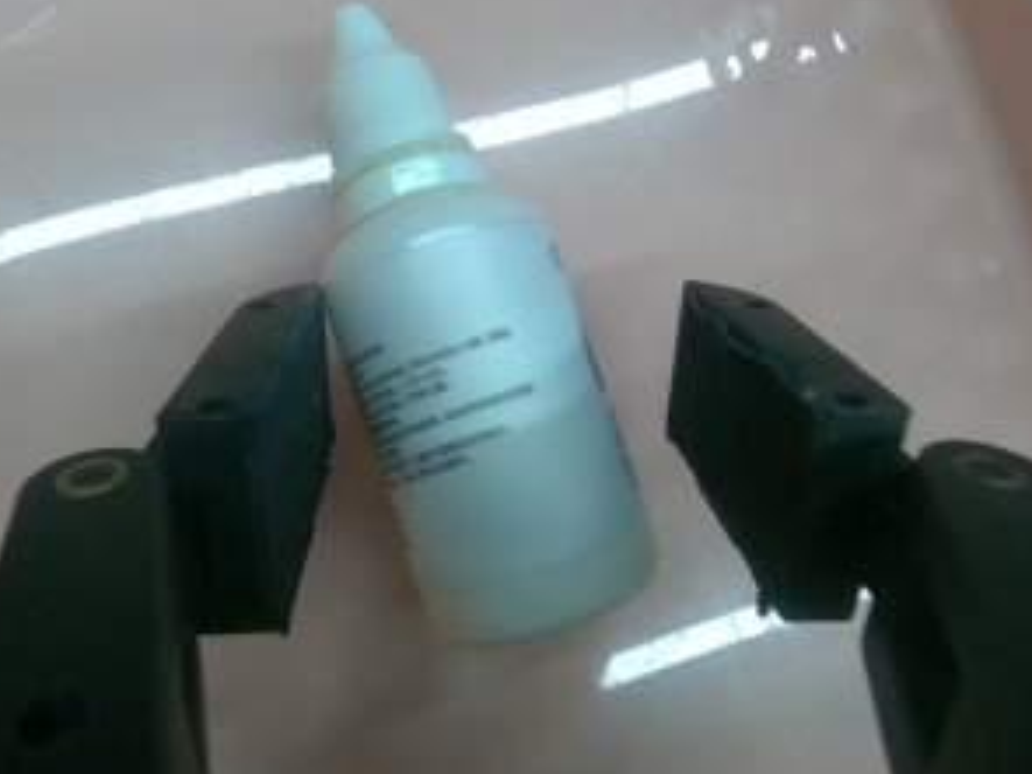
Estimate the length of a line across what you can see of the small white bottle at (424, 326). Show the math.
Real span ≈ 2.6 cm
Edges: (345, 353), (564, 280)
Span in the image = √((564 − 345)² + (353 − 280)²) = 231 px
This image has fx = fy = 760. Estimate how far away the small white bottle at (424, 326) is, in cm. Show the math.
Distance from the camera = focal length × real span ÷ span in the image = 760 × 2.6 ÷ 231 = 8.6 cm
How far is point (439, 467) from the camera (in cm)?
8.3
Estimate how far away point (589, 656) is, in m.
0.11
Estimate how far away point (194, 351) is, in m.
0.11
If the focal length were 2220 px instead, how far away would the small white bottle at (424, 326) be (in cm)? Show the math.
Distance from the camera = focal length × real span ÷ span in the image = 2220 × 2.6 ÷ 231 = 25.0 cm
